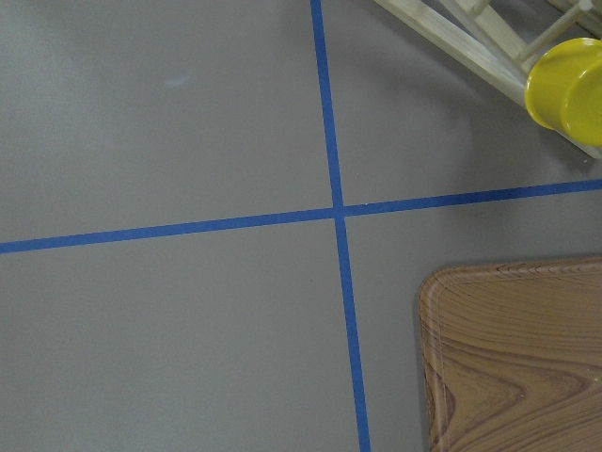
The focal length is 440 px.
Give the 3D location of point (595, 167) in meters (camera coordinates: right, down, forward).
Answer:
(0.281, -0.058, 0.415)

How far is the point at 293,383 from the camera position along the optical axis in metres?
0.411

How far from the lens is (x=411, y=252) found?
41.4 centimetres

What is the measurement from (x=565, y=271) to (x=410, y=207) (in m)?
0.150

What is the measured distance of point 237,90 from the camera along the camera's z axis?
0.420m

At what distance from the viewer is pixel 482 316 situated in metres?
0.396

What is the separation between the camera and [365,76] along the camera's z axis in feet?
1.378

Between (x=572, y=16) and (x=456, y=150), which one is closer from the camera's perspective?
(x=572, y=16)

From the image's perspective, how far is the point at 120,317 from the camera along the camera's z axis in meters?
0.414

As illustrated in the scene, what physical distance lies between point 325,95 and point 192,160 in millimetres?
142

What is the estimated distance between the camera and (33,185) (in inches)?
16.50

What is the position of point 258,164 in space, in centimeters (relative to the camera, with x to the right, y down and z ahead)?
(-4.1, -6.1, 41.8)

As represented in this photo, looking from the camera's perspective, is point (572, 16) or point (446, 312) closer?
point (572, 16)

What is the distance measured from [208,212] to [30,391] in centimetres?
24.0

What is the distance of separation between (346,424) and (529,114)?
0.341m

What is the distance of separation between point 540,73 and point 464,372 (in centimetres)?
26.4

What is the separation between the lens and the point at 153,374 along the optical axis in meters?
0.412

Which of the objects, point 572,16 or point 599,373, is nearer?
point 572,16

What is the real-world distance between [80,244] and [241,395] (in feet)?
0.690

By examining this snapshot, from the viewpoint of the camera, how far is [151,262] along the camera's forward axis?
1.364 feet

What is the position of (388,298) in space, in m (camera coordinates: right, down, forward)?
(0.082, 0.066, 0.412)
